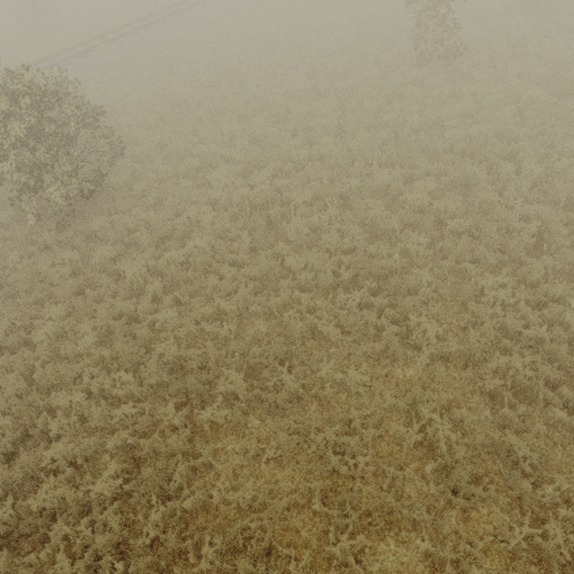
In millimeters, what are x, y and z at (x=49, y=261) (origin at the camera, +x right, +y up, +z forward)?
(-6022, 674, 10344)

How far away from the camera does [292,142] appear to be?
12.2m

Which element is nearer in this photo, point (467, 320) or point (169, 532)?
point (169, 532)

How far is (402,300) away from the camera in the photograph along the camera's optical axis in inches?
340

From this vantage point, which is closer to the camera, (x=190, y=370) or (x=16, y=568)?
(x=16, y=568)

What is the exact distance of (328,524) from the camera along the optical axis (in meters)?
6.21

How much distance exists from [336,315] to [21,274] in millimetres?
7486

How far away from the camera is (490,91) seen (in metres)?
13.3

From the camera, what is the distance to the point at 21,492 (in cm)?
701

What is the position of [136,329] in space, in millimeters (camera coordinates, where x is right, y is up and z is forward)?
(-3164, -865, 8759)

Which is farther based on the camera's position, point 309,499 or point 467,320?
point 467,320

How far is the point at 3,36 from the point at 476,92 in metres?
31.4

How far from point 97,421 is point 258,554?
11.3 ft

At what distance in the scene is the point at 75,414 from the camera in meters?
7.84

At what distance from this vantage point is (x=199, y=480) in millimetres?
6759

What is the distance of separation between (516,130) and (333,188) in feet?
17.6

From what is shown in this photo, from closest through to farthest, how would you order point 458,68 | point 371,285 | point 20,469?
point 20,469 < point 371,285 < point 458,68

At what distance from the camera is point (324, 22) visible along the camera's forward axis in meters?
19.0

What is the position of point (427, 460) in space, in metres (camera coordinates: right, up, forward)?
(2.12, -2.60, 6.62)

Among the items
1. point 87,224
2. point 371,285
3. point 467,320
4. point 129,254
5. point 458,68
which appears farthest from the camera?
point 458,68

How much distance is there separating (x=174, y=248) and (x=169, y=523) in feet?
19.5

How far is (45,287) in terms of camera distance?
32.7 ft

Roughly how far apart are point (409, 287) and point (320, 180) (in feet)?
14.9
